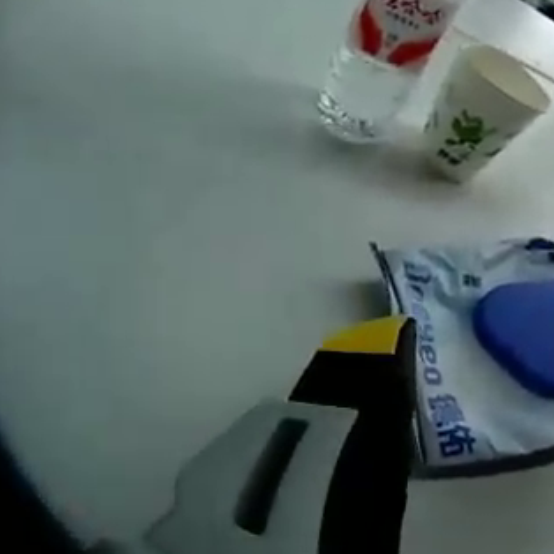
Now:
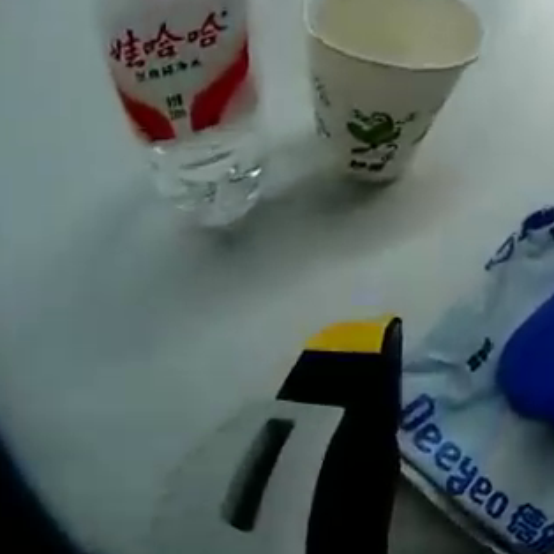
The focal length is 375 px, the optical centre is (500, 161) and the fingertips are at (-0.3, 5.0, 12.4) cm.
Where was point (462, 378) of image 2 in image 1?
[455, 283]
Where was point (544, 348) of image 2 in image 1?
[517, 309]
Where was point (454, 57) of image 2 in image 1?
[535, 104]
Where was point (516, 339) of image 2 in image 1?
[498, 291]
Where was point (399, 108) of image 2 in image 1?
[490, 121]
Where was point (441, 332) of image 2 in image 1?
[454, 250]
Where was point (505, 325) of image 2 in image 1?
[494, 280]
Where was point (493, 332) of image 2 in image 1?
[485, 278]
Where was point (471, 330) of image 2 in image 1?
[473, 265]
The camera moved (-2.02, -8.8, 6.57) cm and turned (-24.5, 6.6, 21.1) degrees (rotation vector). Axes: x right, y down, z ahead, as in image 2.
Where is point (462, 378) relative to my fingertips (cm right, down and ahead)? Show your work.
Match in image 1: (455, 283)
Lens distortion: too large to triangulate
Estimated depth ≈ 12.0 cm
Right of the camera ≈ -1.4 cm
Down from the camera ≈ 7.9 cm
Offset = (right, down, depth) - fingertips = (-1.4, 7.9, 12.0) - (-0.3, 5.0, 12.4) = (-1.1, 2.9, -0.4) cm
If I closed now, would that point be between the fingertips? no
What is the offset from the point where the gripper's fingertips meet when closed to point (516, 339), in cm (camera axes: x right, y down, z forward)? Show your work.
Match in image 1: (498, 291)
Lens distortion: large, but it has little effect on this depth
Without the rotation = (498, 291) rotated by (24.5, -6.6, -21.1) degrees = (472, 129)
Shift in y = 129 - 339 = -210 px
Pixels from centre = 129 - 161 = -32 px
Depth = (focal length * move down - pixels from centre * move ahead) / shift = (375 * (-8.8) - (-32) * 6.57) / (-210) = (-3300 - (-210.24)) / (-210) = -3089.76 / (-210) = 14.7 cm
Right of the camera ≈ 0.6 cm
Down from the camera ≈ 7.6 cm
Offset = (right, down, depth) - fingertips = (0.6, 7.6, 14.7) - (-0.3, 5.0, 12.4) = (0.9, 2.6, 2.3) cm
If I closed now, would that point be between the fingertips? no
